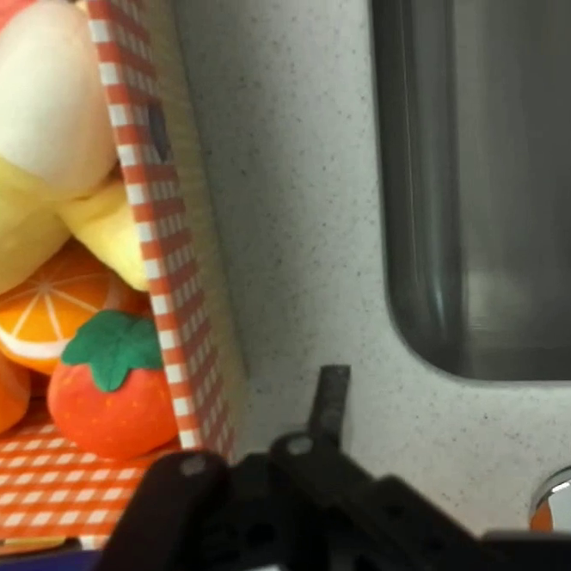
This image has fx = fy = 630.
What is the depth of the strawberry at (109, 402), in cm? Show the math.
Actual size ≈ 5.2 cm
Opposite edges: (91, 317), (121, 459)
Size in the image = √((121 - 91)² + (459 - 317)²) = 145 px
Distance from the camera = focal length × actual size / size in the image = 630 × 5.2 / 145 = 22.6 cm
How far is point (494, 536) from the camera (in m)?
0.098
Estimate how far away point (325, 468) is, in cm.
11.1
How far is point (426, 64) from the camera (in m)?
0.372
